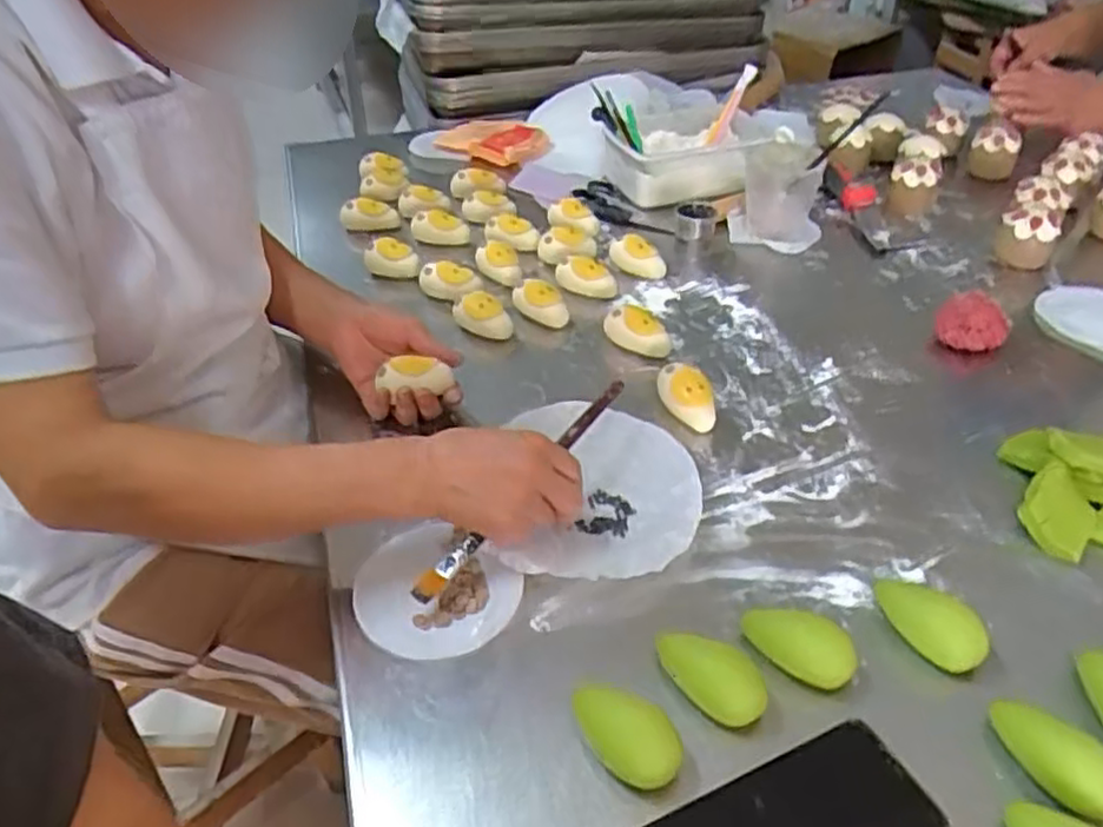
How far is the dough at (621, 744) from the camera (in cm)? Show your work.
Edges: (588, 683), (662, 789)
Real size ≈ 7.4 cm
Apparent size = √((662 − 588)² + (789 − 683)²) = 129 px
Focal length ≈ 820 px
Depth = focal length × real size ÷ apparent size = 820 × 7.4 ÷ 129 = 47.0 cm
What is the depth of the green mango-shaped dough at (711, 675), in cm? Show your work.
Edges: (664, 633), (758, 720)
Real size ≈ 7.8 cm
Apparent size = √((758 − 664)² + (720 − 633)²) = 128 px
Depth = focal length × real size ÷ apparent size = 820 × 7.8 ÷ 128 = 50.0 cm
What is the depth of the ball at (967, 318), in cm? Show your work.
Edges: (934, 322), (1010, 322)
Real size ≈ 7.3 cm
Apparent size = 1010 − 934 = 76 px
Depth = focal length × real size ÷ apparent size = 820 × 7.3 ÷ 76 = 78.8 cm
